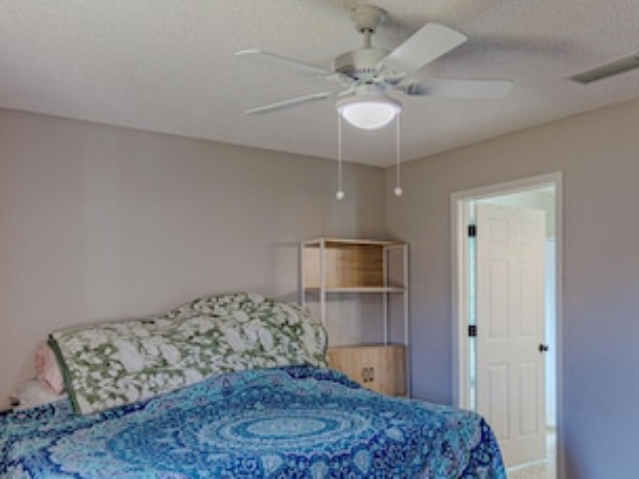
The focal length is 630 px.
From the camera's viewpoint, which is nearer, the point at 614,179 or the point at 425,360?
the point at 614,179

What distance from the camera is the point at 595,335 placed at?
11.4ft

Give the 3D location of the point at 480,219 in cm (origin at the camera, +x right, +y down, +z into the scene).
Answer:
(117, -14, 451)

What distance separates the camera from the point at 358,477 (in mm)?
2484

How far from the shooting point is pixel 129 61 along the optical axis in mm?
2983

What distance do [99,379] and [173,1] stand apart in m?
1.92

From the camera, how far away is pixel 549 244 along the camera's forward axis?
5850 mm

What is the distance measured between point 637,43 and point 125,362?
291 centimetres

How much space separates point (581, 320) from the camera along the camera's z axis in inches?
140

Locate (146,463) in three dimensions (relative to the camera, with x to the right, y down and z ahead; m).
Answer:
(-0.63, 0.82, 2.28)

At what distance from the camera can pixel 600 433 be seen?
3.39 metres

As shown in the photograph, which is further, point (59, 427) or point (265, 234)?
point (265, 234)

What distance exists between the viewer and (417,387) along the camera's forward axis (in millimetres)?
4728

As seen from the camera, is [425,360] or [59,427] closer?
[59,427]

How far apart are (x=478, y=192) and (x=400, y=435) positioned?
7.02 feet

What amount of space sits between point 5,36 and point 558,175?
9.56ft

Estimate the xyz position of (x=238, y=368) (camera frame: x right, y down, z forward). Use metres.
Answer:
(-0.46, 0.76, 3.63)

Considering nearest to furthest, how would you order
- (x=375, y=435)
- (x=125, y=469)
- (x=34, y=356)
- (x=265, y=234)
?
(x=125, y=469) → (x=375, y=435) → (x=34, y=356) → (x=265, y=234)

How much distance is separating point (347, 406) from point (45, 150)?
229 cm

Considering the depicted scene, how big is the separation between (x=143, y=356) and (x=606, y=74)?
278 centimetres

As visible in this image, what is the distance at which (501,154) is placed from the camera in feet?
13.6

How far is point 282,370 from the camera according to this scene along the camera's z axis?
146 inches

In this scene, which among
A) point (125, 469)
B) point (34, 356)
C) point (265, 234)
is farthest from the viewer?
point (265, 234)
